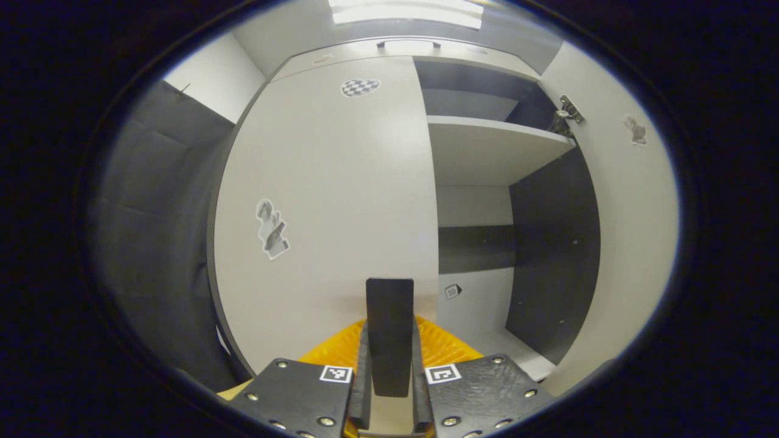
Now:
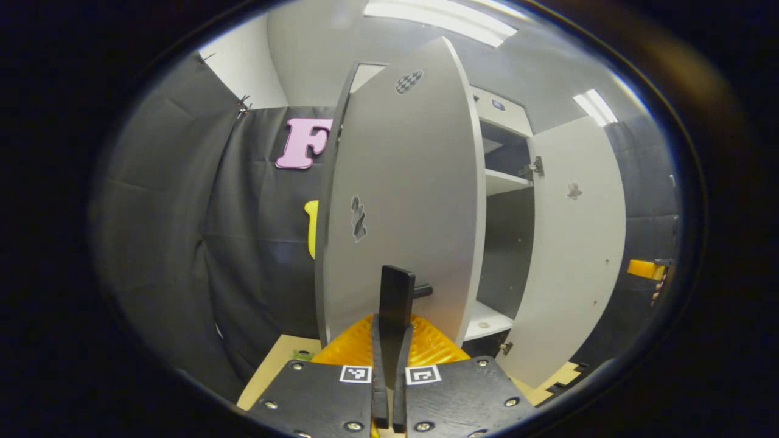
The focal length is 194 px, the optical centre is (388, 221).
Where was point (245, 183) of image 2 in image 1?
hidden
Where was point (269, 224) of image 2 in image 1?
hidden
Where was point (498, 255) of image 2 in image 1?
[537, 270]
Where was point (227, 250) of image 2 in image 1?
hidden
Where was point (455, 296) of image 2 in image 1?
moved
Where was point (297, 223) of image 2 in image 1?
hidden
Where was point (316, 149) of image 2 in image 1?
hidden
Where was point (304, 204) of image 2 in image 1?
hidden
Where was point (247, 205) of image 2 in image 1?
hidden
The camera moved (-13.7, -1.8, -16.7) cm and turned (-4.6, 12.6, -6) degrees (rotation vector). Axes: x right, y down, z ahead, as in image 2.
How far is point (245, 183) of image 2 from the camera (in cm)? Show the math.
Match in image 1: hidden, so can't triangulate
Estimated depth: about 72.7 cm
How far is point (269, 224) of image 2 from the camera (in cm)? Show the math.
Match in image 1: hidden, so can't triangulate
Estimated depth: about 75.5 cm
